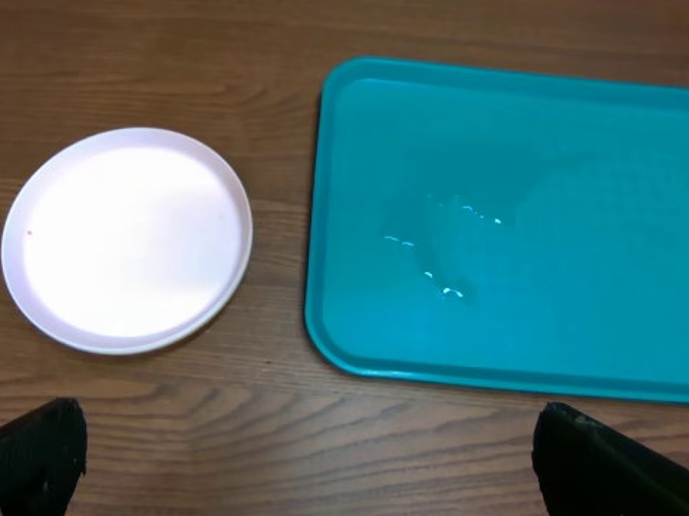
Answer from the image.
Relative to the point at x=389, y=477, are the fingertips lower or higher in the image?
higher

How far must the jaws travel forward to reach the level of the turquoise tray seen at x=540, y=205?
approx. 0.320 metres

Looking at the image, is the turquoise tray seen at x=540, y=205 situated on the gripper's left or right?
right

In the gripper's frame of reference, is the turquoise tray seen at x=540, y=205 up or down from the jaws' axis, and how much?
down by 0.066 metres

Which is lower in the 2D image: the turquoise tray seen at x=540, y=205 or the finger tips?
the finger tips

